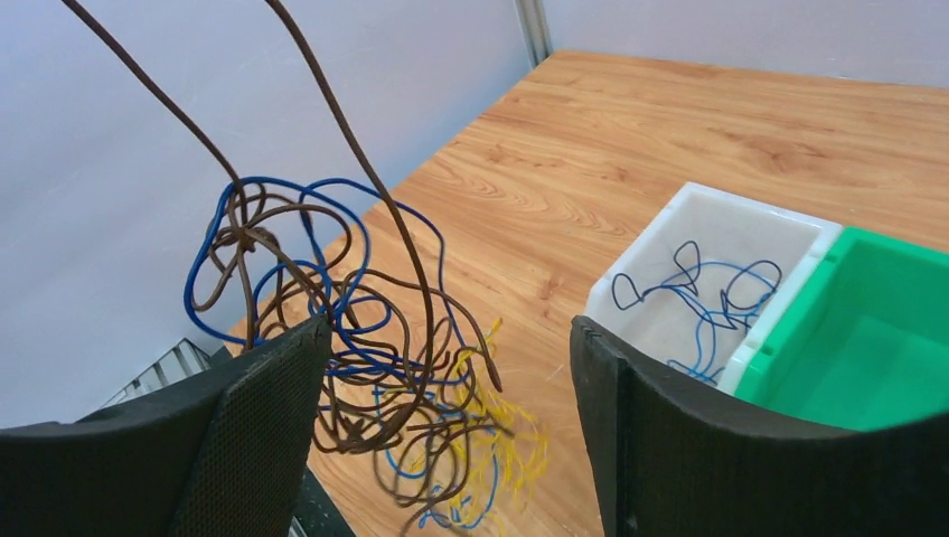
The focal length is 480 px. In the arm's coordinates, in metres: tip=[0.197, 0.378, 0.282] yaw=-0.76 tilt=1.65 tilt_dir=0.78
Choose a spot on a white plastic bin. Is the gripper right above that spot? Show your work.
White plastic bin: at (742, 232)
Where the gripper would land: below the picture
Gap right in the picture ≈ 0.176 m
Gap up in the picture ≈ 0.213 m
Picture right, in the arm's axes = (cos(yaw), sin(yaw)) = (cos(-0.76), sin(-0.76)) = (0.725, -0.689)
Picture up, in the arm's axes = (-sin(yaw), cos(yaw)) = (0.689, 0.725)
Move = gap right * picture right + gap up * picture up = 0.176 * (0.725, -0.689) + 0.213 * (0.689, 0.725) = (0.274, 0.033) m
Goal = tip + move = (0.197, 0.378) + (0.274, 0.033) = (0.471, 0.411) m
Length of the move = sqrt(0.274^2 + 0.033^2) = 0.276 m
Lined up (within 0.02 m)? 0.276 >= 0.02, so no
